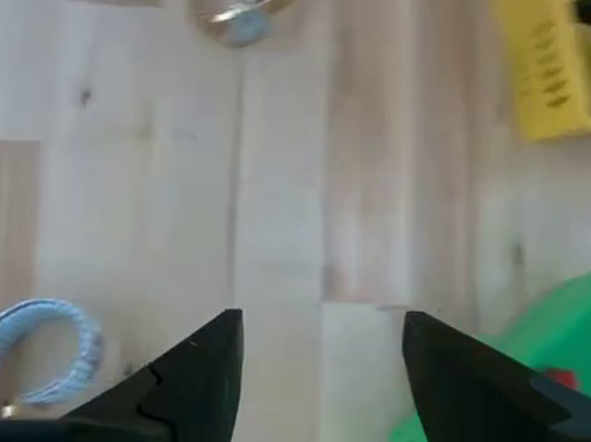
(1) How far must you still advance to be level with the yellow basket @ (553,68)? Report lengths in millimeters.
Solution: 120
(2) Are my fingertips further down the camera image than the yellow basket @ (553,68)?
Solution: yes
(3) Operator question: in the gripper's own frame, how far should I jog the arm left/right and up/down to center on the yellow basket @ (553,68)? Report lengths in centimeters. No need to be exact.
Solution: 11 right, 6 up
